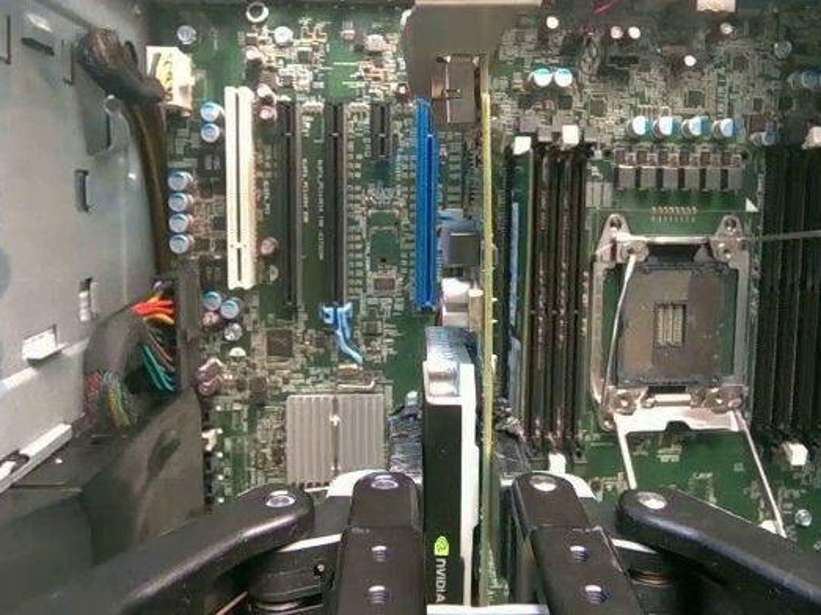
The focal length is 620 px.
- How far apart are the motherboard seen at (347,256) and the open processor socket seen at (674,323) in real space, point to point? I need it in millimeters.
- 157 mm
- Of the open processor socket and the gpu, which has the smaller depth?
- The gpu is closer.
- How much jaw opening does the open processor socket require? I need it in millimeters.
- roughly 77 mm
